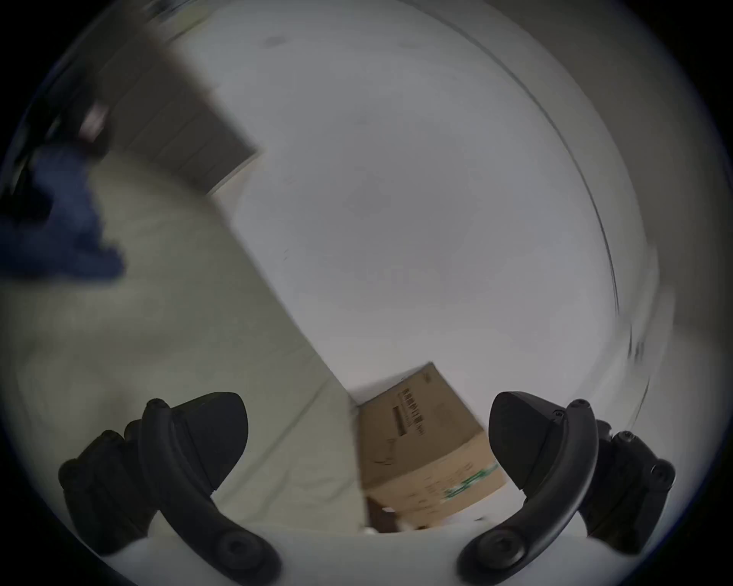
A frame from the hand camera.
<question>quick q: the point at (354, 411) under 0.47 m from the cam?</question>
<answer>no</answer>
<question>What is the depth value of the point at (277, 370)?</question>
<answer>0.649 m</answer>
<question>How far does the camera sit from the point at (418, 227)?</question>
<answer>1.074 m</answer>
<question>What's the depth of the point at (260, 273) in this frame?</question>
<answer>0.933 m</answer>
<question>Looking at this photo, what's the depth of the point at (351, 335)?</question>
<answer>1.115 m</answer>
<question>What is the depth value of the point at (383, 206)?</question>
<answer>1.057 m</answer>
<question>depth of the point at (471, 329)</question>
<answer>1.129 m</answer>
